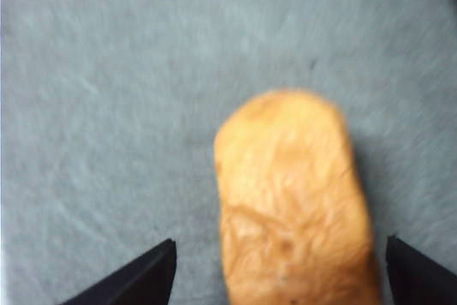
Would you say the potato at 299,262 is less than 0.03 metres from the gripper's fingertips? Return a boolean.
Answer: true
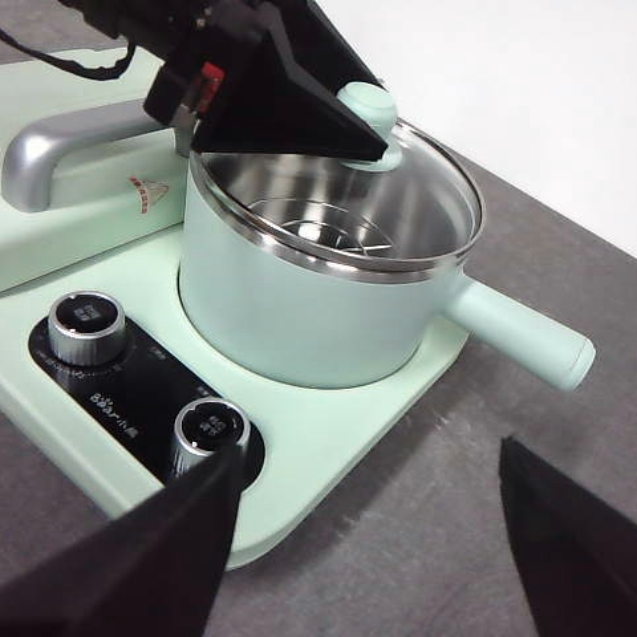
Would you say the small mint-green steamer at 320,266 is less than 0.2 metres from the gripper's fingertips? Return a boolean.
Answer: true
